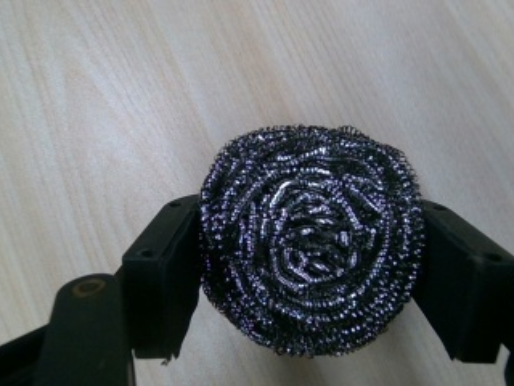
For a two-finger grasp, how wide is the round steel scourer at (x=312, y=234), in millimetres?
~47 millimetres
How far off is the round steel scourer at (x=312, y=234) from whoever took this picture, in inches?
~2.7 inches
